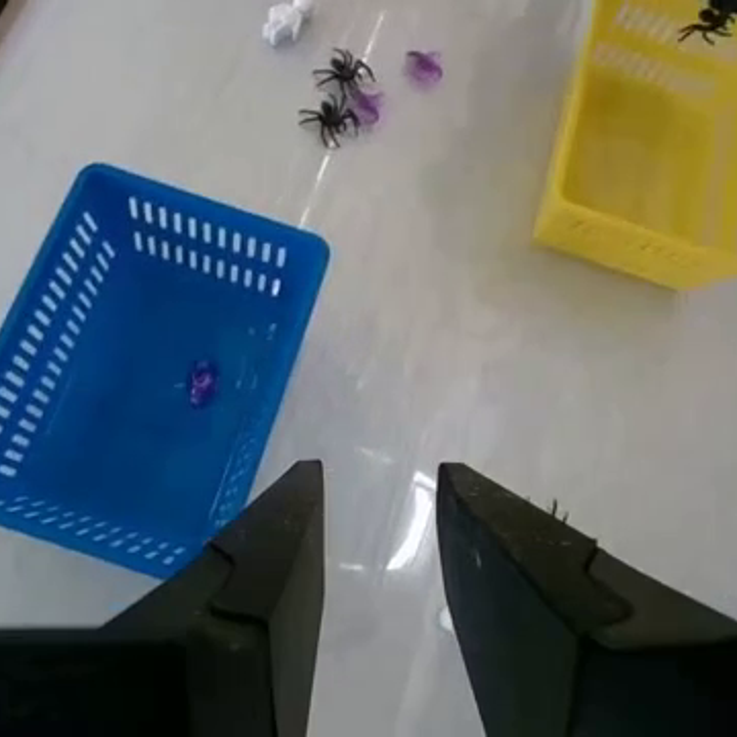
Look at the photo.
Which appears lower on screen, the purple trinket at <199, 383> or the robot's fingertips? In the image, the robot's fingertips appear lower than the purple trinket at <199, 383>.
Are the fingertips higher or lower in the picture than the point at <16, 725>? The fingertips are higher in the picture.
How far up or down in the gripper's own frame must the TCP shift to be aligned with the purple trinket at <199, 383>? Move 0.057 meters down.
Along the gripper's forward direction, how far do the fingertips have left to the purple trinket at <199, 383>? 0.202 meters or so.
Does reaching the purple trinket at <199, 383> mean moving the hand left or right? Hmm, left.
